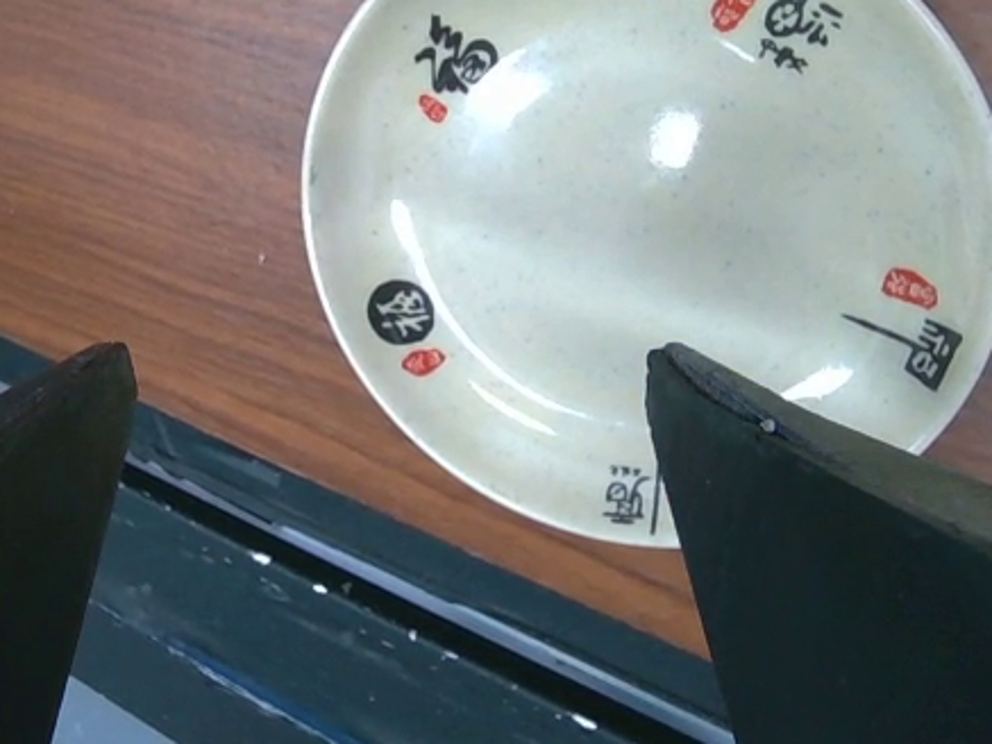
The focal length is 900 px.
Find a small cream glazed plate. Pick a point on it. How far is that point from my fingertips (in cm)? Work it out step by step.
Where the fingertips would meet: pixel (384, 362), depth: about 14.9 cm
Small cream glazed plate: pixel (639, 114), depth: about 19.7 cm
Ahead = object depth - fingertip depth = 19.7 - 14.9 = 4.8 cm
Right of the fingertips: about 5.6 cm
Down from the fingertips: about -4.9 cm
Straight-line distance = sqrt(ahead^2 + right^2 + down^2) = sqrt(4.8^2 + 5.6^2 + (-4.9)^2) = 8.9 cm
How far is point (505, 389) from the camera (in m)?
0.23
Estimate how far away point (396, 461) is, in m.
0.26
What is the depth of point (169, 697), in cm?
34.7
